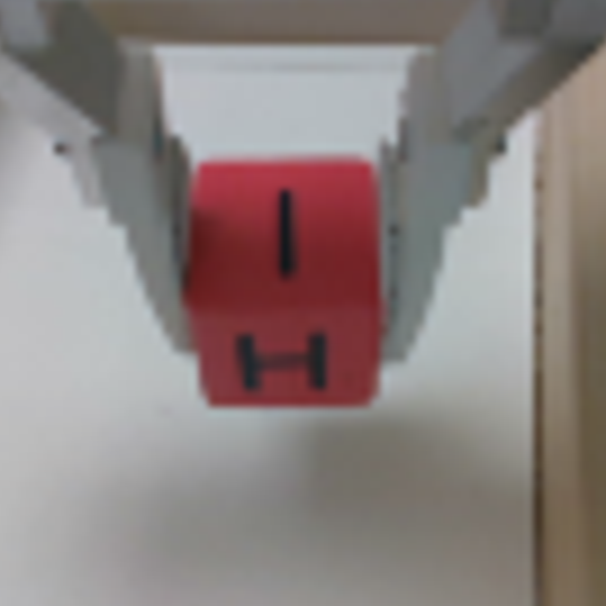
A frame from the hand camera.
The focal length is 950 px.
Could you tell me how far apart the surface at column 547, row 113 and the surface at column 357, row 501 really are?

~13 cm.

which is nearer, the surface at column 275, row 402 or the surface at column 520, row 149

The surface at column 275, row 402.

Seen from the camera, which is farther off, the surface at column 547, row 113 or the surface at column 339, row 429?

The surface at column 547, row 113.

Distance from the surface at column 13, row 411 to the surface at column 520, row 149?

~17 cm.

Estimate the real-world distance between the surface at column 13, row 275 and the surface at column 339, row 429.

~12 cm.

